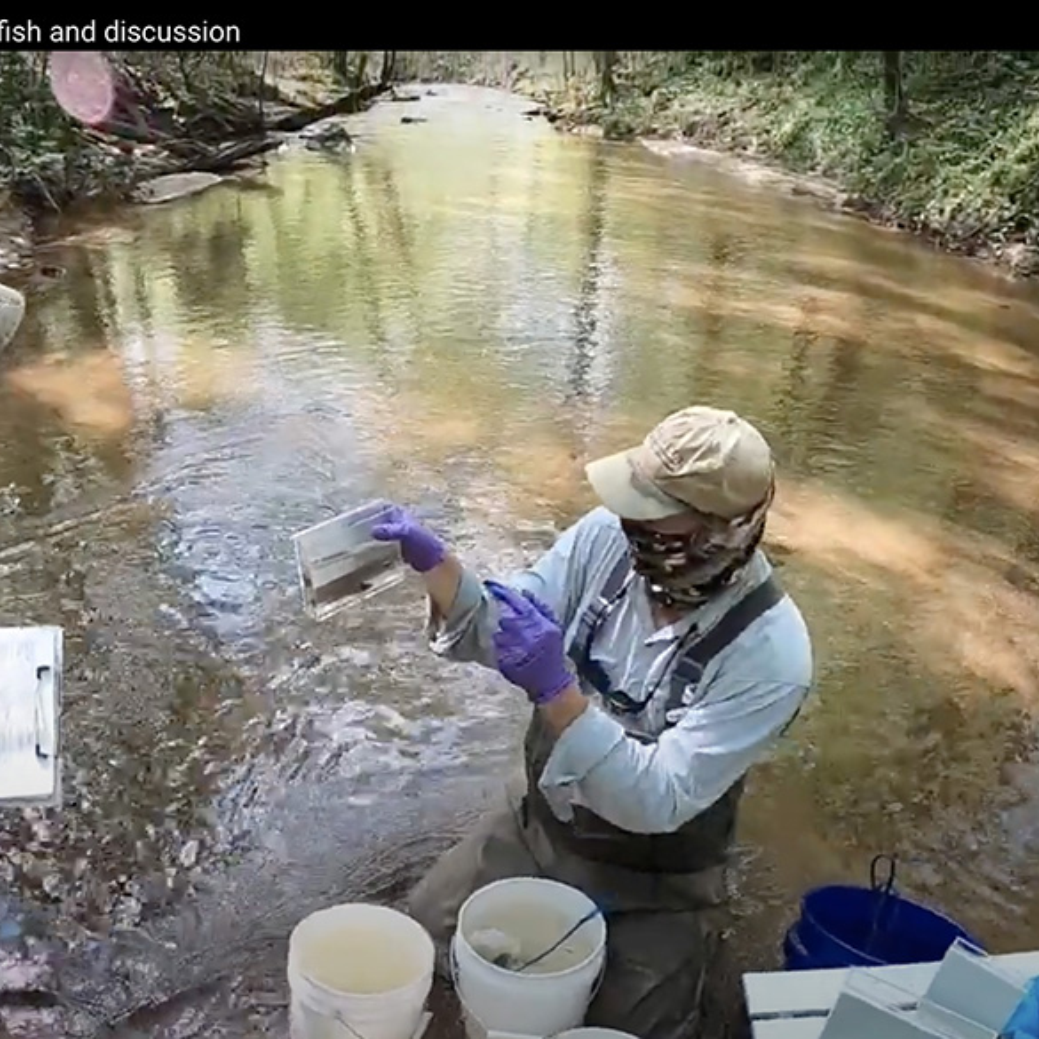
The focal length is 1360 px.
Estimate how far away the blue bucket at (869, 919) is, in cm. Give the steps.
Opposite edges: (782, 961), (981, 947)
True span ≈ 39.2 cm
Span in the image = √((981 − 782)² + (961 − 947)²) = 199 px
Depth = focal length × true span / span in the image = 1360 × 39.2 / 199 = 267.9 cm
